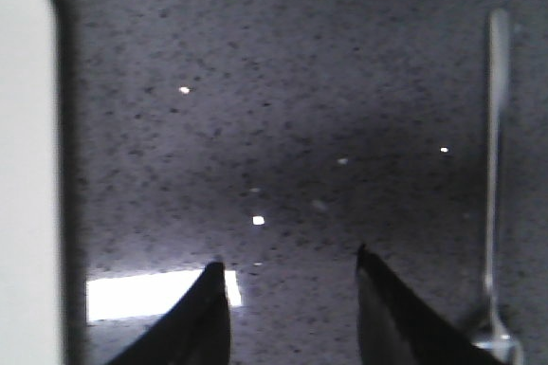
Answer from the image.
As viewed by the camera, the gripper fingers sit, relative to the silver spoon at (494, 156), on the left.
Since the tray at (17, 186) won't move, the silver spoon at (494, 156) must go to the left in the image to meet it.
